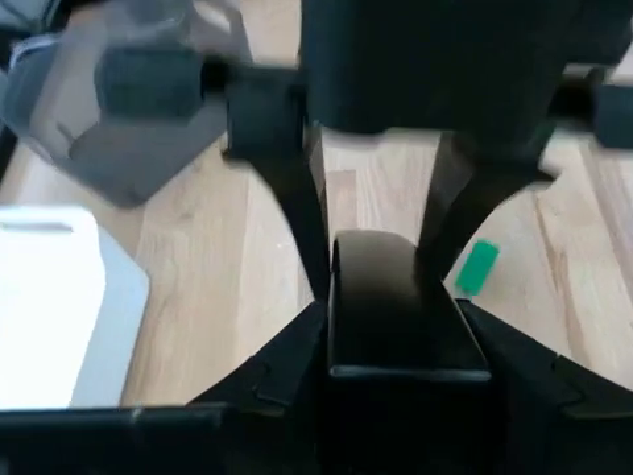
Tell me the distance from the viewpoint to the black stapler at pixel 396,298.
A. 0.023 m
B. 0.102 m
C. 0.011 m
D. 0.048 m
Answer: B
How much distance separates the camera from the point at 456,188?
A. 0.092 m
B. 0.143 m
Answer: B
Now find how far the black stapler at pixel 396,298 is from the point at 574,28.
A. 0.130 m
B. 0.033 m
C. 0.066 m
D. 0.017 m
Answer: C
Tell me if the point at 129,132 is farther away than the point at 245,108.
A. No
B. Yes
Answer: B
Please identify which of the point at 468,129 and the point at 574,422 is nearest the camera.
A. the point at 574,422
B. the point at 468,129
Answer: A
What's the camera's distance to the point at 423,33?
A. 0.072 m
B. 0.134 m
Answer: A
